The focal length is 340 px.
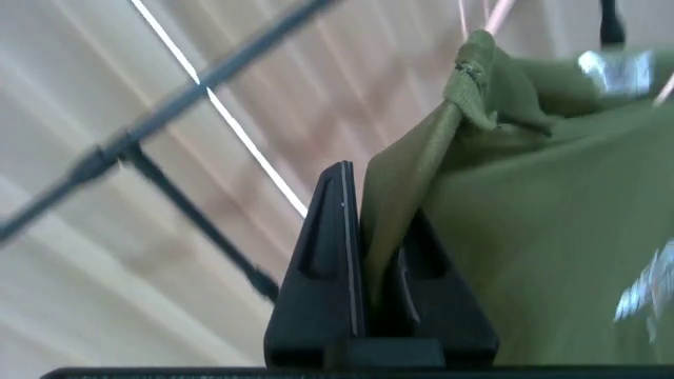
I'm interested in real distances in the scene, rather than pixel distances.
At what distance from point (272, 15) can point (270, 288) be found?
0.505 meters

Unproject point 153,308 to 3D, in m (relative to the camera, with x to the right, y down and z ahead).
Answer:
(-0.442, 0.291, 0.852)

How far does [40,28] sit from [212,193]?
415 millimetres

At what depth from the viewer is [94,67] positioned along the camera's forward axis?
0.632 m

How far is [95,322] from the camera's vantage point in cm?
82.3

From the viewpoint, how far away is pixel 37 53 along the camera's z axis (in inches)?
23.04

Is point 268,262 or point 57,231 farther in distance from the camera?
point 268,262

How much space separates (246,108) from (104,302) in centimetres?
57.6

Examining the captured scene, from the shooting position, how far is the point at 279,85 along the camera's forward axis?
2.384 feet

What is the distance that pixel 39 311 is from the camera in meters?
0.768

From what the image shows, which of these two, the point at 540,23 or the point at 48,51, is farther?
the point at 540,23

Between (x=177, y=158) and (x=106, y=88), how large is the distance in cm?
18.0

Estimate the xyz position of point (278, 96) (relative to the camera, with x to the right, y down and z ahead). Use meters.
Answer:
(-0.115, -0.201, 0.737)

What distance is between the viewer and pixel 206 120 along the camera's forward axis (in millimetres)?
705

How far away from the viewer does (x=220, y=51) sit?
0.667 meters

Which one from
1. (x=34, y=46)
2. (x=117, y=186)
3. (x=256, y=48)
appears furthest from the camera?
(x=117, y=186)

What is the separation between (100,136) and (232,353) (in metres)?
0.666

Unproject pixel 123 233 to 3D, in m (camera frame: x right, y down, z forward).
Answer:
(-0.454, 0.092, 0.752)

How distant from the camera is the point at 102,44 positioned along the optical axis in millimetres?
621

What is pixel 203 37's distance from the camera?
647 millimetres

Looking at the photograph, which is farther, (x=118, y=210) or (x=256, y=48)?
(x=118, y=210)

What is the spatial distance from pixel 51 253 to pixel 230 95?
1.689 feet

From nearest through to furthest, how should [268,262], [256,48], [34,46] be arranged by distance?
1. [256,48]
2. [34,46]
3. [268,262]
